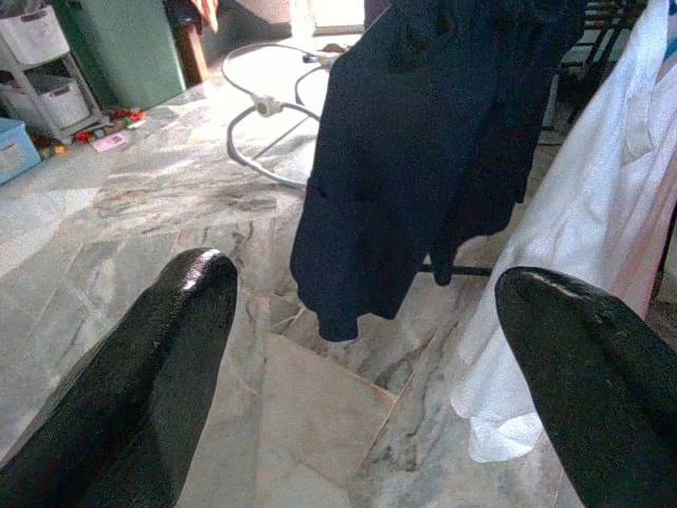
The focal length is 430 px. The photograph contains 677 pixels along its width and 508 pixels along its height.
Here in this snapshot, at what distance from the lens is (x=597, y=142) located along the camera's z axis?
309 millimetres

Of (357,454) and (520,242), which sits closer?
(520,242)

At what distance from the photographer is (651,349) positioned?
0.063 metres

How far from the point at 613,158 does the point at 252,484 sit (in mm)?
771

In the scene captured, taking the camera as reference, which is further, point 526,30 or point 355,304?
point 355,304

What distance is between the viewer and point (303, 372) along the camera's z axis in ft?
3.089

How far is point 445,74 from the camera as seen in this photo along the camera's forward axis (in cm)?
33.8

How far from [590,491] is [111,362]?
79mm

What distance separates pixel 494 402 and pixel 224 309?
48.9 cm

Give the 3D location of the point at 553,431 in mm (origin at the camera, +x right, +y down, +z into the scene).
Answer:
(41, 34, 82)

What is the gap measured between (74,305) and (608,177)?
123.6 centimetres

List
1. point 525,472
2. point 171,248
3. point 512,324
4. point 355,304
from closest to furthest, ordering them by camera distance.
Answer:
point 512,324 → point 355,304 → point 525,472 → point 171,248

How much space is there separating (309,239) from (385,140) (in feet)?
0.426

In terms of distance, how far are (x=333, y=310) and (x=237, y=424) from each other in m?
0.527

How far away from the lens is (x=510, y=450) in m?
0.785

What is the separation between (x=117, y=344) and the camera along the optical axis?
63mm

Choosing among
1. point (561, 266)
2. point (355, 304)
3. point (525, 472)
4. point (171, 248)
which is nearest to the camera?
point (561, 266)

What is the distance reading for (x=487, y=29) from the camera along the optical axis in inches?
13.64

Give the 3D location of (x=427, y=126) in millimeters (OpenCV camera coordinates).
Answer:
(71, -106, 355)

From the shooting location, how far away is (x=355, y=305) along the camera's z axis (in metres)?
0.479

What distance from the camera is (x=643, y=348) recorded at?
64 mm

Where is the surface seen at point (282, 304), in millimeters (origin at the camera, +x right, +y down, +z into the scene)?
(-152, 127, 1089)

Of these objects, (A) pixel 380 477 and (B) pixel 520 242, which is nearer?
(B) pixel 520 242
